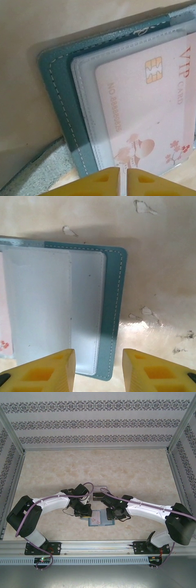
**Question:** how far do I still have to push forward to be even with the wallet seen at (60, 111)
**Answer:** 1.0 centimeters.

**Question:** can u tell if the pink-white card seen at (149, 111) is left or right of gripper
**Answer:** Right.

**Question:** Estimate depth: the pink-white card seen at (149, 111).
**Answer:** 11.2 centimeters.

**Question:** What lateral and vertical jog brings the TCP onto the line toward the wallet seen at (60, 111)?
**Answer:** Left by 2.6 centimeters; up by 2.6 centimeters.

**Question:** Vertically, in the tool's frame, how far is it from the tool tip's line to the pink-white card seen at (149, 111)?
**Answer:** Up by 1.6 centimeters.

